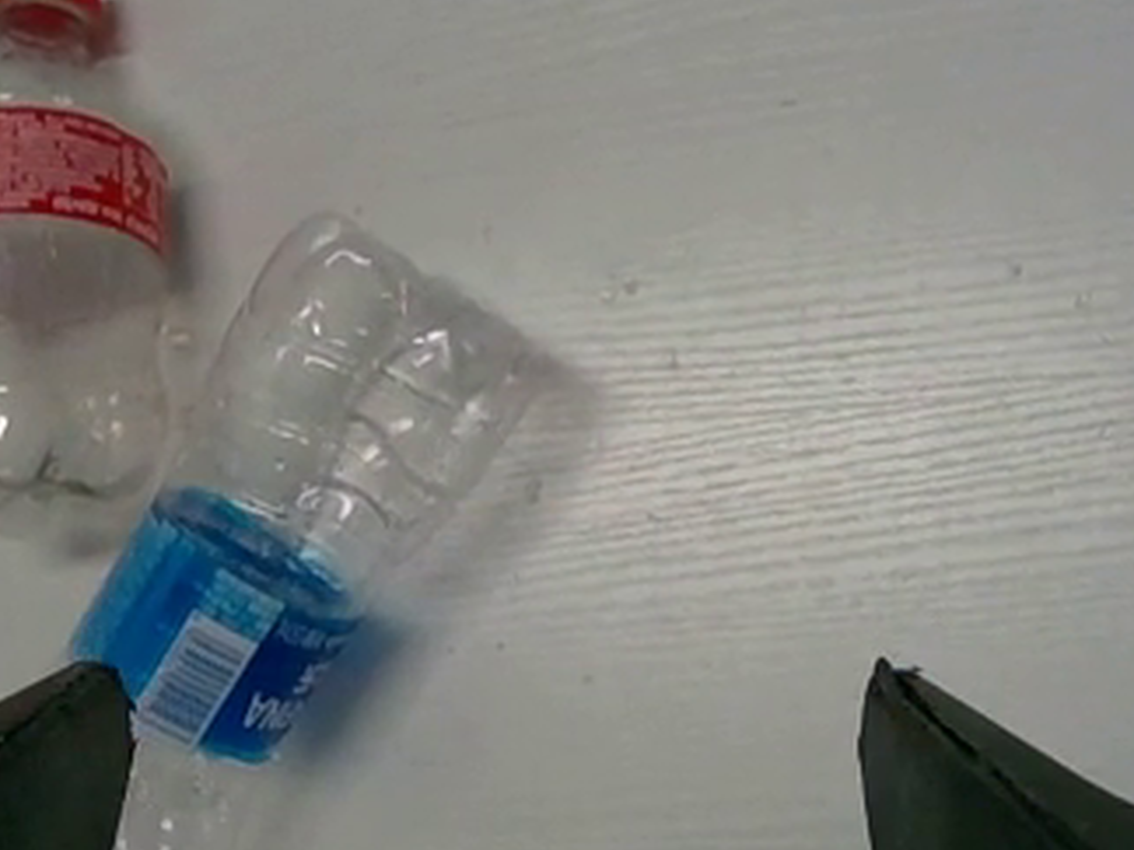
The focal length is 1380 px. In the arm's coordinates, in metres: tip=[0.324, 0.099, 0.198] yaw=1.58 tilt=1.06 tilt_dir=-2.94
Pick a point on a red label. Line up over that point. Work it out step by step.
Red label: at (54, 162)
Going straight down, the gripper lands at: (776, 724)
Error right in the image ≈ -0.169 m
Error up in the image ≈ 0.137 m
Image right, in the arm's axes = (cos(yaw), sin(yaw)) = (cos(1.58), sin(1.58)) = (-0.009, 1.000)
Image up, in the arm's axes = (-sin(yaw), cos(yaw)) = (-1.000, -0.009)
Move = error right × image right + error up × image up = -0.169 × (-0.009, 1.000) + 0.137 × (-1.000, -0.009) = (-0.135, -0.170) m
Target = tip + move = (0.324, 0.099) + (-0.135, -0.170) = (0.189, -0.071) m
Length of the move = √((-0.135)² + (-0.170)²) = 0.217 m
Lined up to begin with (within 0.02 m)? 0.217 ≥ 0.02, so no
